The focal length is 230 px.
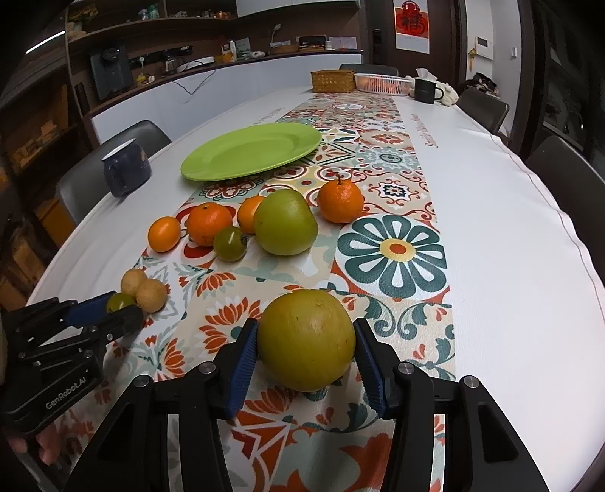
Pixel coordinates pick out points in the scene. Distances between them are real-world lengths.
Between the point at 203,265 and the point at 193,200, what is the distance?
0.405 ft

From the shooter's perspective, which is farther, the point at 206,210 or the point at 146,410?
the point at 206,210

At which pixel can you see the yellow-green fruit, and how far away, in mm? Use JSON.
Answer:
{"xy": [307, 340], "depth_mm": 90}

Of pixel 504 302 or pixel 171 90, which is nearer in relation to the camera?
pixel 504 302

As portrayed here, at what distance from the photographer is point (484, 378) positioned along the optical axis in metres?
0.101

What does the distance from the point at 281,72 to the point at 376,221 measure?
6.759 ft

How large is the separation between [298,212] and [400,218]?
0.106 metres

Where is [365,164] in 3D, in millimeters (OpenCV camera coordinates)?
(77, -124, 278)

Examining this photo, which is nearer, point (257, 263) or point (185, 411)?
point (185, 411)

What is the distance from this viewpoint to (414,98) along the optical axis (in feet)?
2.207

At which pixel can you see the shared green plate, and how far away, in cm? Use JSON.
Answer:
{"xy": [252, 151], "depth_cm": 33.0}

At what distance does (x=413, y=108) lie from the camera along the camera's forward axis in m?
0.547

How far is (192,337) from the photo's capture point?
0.142m

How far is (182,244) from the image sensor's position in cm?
20.8

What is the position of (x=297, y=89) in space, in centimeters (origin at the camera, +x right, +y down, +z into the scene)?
(-4.1, -82.8, 90.5)

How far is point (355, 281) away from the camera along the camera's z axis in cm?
16.2

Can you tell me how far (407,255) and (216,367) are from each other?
0.156m

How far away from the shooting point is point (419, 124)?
0.421 m

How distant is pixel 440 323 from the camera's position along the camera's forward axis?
132 mm
